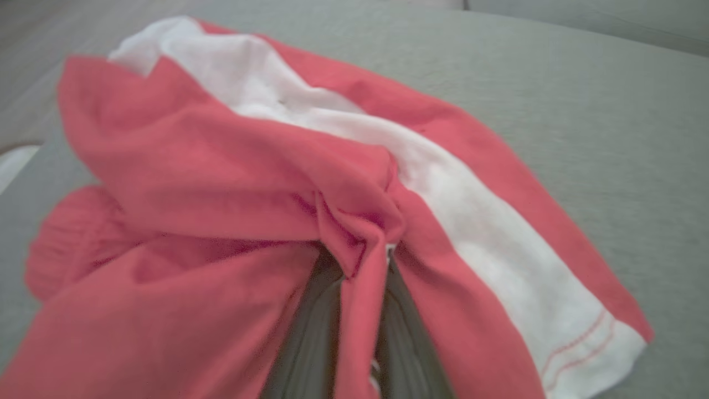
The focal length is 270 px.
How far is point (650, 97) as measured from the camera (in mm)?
178

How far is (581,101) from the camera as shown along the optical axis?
0.17m

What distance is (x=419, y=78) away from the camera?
17.2cm

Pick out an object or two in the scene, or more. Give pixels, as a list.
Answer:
- garment (354, 232)

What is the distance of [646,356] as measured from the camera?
96 mm

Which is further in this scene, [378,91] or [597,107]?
[597,107]

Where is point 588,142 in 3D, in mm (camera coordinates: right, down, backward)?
(133, -39, -149)

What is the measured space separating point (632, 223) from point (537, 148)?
0.06 m

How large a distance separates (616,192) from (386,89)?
0.13 m

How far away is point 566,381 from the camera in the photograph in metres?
0.08

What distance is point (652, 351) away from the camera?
0.314 feet

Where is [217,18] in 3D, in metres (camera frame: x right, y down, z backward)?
(-0.113, -0.160, -0.216)

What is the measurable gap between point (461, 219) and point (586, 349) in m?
0.06

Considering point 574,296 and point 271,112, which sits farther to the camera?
point 271,112

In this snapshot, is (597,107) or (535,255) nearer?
(535,255)

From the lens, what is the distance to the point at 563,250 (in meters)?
0.10

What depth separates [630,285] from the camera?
0.357ft

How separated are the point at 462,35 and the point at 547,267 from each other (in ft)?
0.66
